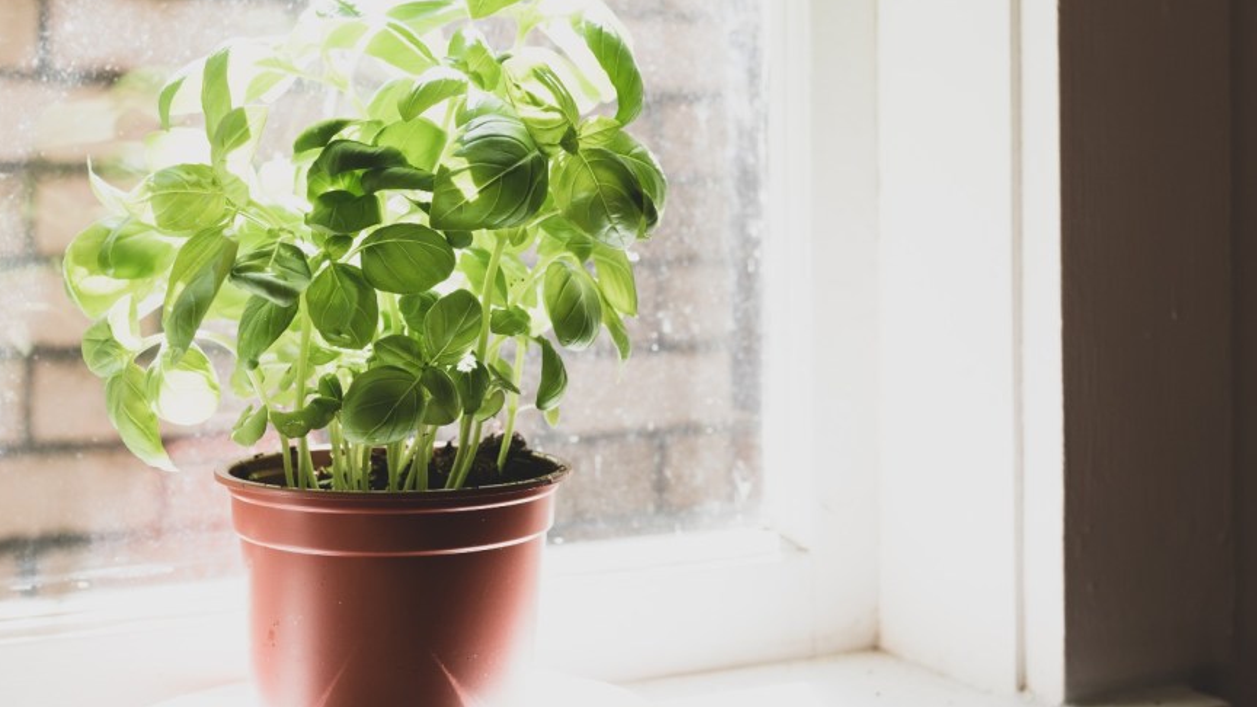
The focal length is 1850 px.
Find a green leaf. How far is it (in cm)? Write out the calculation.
Location: (194, 287)
Endpoints: (168, 361), (217, 229)
Size in pixels = sqrt((217 - 168)^2 + (361 - 229)^2) = 141 px
Physical size: about 5.0 cm
Distance = focal length * physical size / size in pixels = 1850 * 5.0 / 141 = 65.6 cm
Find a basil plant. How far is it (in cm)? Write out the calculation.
Location: (377, 226)
Endpoints: (111, 413), (629, 47)
Size in pixels = sqrt((629 - 111)^2 + (413 - 47)^2) = 634 px
Physical size: about 23.8 cm
Distance = focal length * physical size / size in pixels = 1850 * 23.8 / 634 = 69.4 cm
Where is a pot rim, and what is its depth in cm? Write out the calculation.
Location: (386, 498)
Endpoints: (216, 476), (565, 476)
Size in pixels = 565 - 216 = 349 px
Physical size: about 12.9 cm
Distance = focal length * physical size / size in pixels = 1850 * 12.9 / 349 = 68.4 cm
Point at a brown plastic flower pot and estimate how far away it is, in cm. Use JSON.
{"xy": [389, 636], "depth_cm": 67.6}
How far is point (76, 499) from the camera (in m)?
0.820
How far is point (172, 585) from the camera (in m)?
0.839
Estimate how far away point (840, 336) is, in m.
0.951
